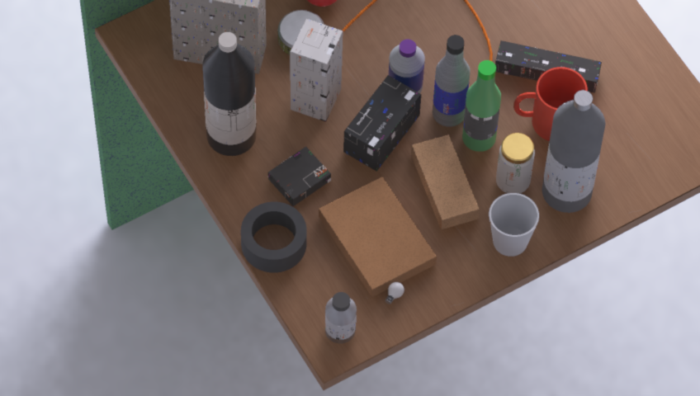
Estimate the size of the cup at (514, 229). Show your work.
Physical span ≈ 10.8 cm
Edges: (514, 193), (514, 255)
Span in pixels = 255 − 193 = 62 px
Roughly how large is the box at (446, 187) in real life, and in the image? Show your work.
Physical span ≈ 16.4 cm
Edges: (428, 140), (461, 223)
Span in pixels = √((461 − 428)² + (223 − 140)²) = 89 px
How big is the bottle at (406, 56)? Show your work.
Physical span ≈ 8.4 cm
Edges: (405, 84), (408, 39)
Span in pixels = √((408 − 405)² + (84 − 39)²) = 45 px
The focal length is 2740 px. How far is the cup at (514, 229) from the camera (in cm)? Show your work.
Depth = focal length × physical span / span in pixels = 2740 × 10.8 / 62 = 477.3 cm
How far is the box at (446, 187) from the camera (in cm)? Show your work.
Depth = focal length × physical span / span in pixels = 2740 × 16.4 / 89 = 504.9 cm
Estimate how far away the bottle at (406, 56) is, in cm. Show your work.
Depth = focal length × physical span / span in pixels = 2740 × 8.4 / 45 = 511.5 cm
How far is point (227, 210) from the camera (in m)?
4.750
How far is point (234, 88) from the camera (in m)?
4.608
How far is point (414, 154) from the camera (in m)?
4.777
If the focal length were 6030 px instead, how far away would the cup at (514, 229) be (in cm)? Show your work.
Depth = focal length × physical span / span in pixels = 6030 × 10.8 / 62 = 1050.4 cm
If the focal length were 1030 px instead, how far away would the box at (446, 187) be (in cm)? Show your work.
Depth = focal length × physical span / span in pixels = 1030 × 16.4 / 89 = 189.8 cm
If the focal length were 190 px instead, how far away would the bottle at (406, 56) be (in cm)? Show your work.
Depth = focal length × physical span / span in pixels = 190 × 8.4 / 45 = 35.5 cm
